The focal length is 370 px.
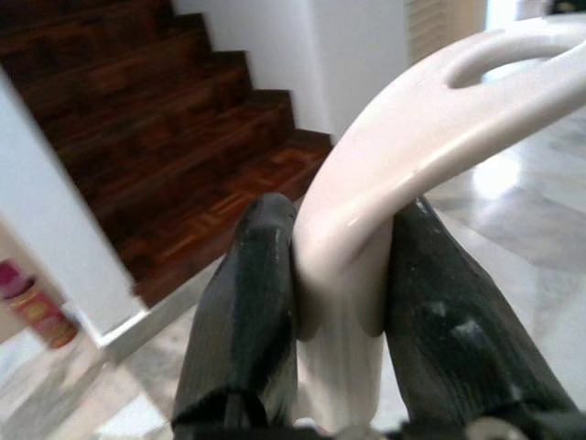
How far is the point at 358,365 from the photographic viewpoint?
0.265 feet

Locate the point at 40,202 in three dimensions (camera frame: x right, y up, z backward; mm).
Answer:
(-564, 24, -828)

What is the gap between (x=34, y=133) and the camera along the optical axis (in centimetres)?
81.6

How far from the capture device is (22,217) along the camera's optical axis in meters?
0.816

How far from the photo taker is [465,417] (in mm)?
83

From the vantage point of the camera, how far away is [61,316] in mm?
1118

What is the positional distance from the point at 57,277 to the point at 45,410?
370 millimetres

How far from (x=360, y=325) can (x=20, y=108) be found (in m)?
0.983

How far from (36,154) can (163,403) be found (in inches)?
25.40

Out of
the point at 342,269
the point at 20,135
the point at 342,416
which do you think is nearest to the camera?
the point at 342,269

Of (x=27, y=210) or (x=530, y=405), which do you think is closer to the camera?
(x=530, y=405)

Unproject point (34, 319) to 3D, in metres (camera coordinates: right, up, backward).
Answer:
(-0.736, -0.303, -1.052)

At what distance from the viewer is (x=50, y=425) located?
35.66 inches

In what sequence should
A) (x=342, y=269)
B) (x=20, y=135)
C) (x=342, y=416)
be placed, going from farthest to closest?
1. (x=20, y=135)
2. (x=342, y=416)
3. (x=342, y=269)

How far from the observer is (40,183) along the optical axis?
824 millimetres

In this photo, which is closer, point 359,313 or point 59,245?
point 359,313

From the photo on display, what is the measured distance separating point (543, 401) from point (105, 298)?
41.00 inches

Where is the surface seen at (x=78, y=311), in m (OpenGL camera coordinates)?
(-0.540, -0.247, -0.929)

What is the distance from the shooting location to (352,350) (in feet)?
0.252

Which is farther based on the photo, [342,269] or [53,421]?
[53,421]

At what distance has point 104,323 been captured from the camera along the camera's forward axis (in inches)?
38.28

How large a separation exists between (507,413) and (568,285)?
106.5cm

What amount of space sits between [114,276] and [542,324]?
3.416 feet
